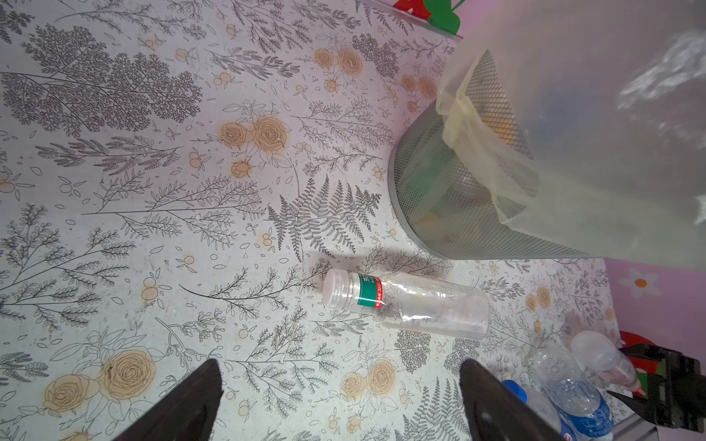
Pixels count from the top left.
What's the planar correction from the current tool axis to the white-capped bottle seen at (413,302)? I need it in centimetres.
right by 7.3 centimeters, down by 9.6 centimeters

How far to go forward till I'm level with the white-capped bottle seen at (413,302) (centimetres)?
around 13.9 centimeters

